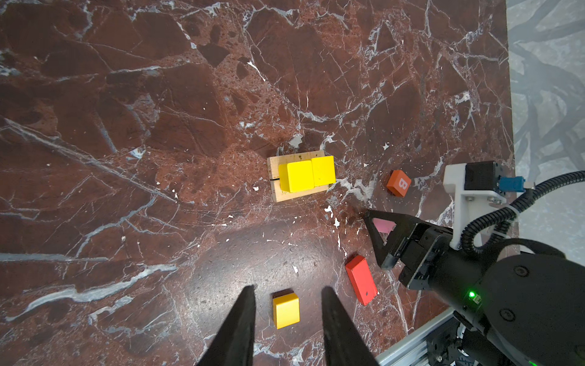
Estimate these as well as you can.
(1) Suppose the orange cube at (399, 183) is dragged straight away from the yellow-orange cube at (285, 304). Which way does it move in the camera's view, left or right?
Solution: right
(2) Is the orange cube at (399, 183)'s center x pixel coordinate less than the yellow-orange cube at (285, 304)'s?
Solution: no
